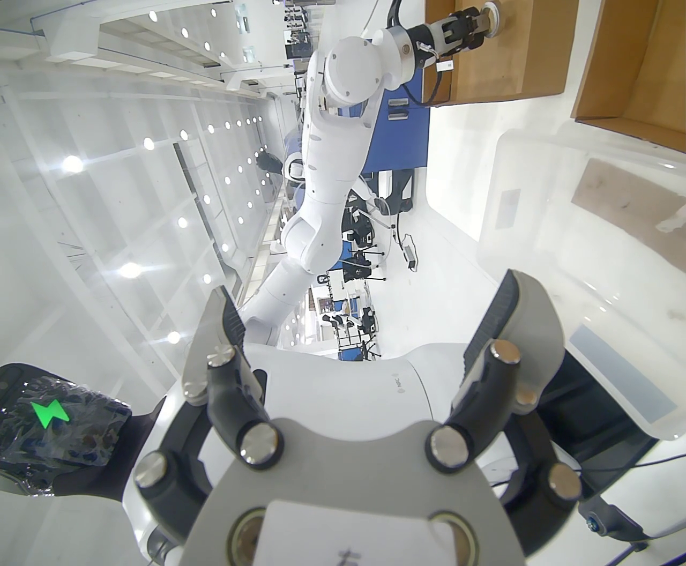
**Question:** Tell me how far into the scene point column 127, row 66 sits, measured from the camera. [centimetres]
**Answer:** That's 308 centimetres.

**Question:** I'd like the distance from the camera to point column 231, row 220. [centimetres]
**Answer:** That's 594 centimetres.

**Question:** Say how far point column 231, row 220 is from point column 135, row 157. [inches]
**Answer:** I get 95 inches.

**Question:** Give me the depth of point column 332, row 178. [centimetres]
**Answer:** About 43 centimetres.

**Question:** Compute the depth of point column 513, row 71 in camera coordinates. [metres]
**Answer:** Depth: 0.39 metres.

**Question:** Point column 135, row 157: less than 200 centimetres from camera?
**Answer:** No.

